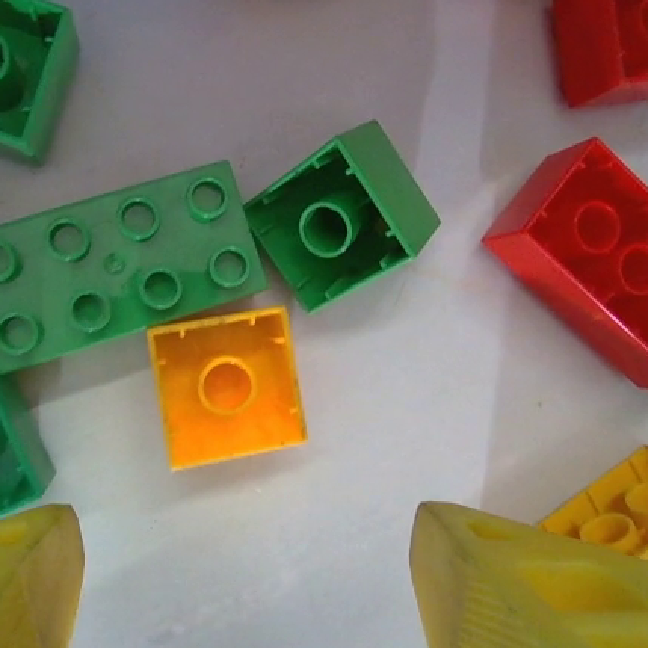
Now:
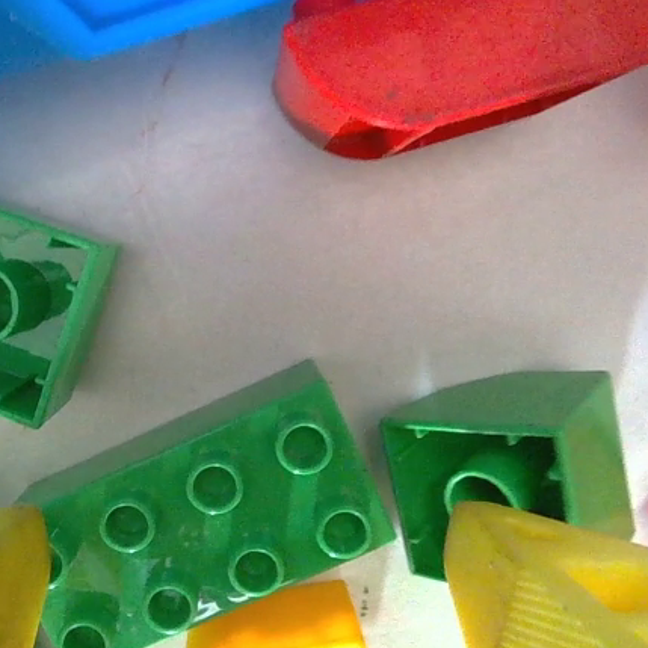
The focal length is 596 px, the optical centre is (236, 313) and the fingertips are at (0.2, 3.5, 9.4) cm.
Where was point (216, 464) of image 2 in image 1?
[142, 199]
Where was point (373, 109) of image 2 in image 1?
out of view
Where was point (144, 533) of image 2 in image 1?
[79, 246]
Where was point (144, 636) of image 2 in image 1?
[74, 336]
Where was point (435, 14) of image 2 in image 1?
out of view
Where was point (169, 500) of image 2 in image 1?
[102, 224]
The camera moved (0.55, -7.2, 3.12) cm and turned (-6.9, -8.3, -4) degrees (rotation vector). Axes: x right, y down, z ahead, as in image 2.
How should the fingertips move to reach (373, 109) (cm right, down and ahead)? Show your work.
Match in image 1: out of view, so can't triangulate
Estimated depth ≈ 8.1 cm
Right of the camera = (x − centre x) × depth ÷ focal length = (373 − 236) × 8.1 ÷ 596 = 1.9 cm
Down from the camera = (y − centre y) × depth ÷ focal length = (109 − 313) × 8.1 ÷ 596 = -2.8 cm
From the fingertips = (right, down, depth) − fingertips = (1.9, -2.8, 8.1) − (0.2, 3.5, 9.4) = (1.7, -6.3, -1.3) cm
Between the fingers? no
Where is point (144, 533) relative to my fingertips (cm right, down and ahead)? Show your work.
Match in image 1: (79, 246)
Lens distortion: small
Corrected for the turn = (79, 246) rotated by (6.9, 8.3, 4) degrees = (174, 167)
Disparity in y = 167 − 533 = -366 px
Pixels from centre = 167 − 313 = -146 px
Depth = (focal length × move down − pixels from centre × move ahead) ÷ disparity = (596 × (-7.2) − (-146) × 3.12) ÷ (-366) = (-4291.2 − (-455.52)) ÷ (-366) = -3835.68 ÷ (-366) = 10.5 cm
Right of the camera = (x − centre x) × depth ÷ focal length = (144 − 236) × 10.5 ÷ 596 = -1.6 cm
Down from the camera = (y − centre y) × depth ÷ focal length = (533 − 313) × 10.5 ÷ 596 = 3.9 cm
From the fingertips = (right, down, depth) − fingertips = (-1.6, 3.9, 10.5) − (0.2, 3.5, 9.4) = (-1.8, 0.4, 1.1) cm
Between the fingers? maybe
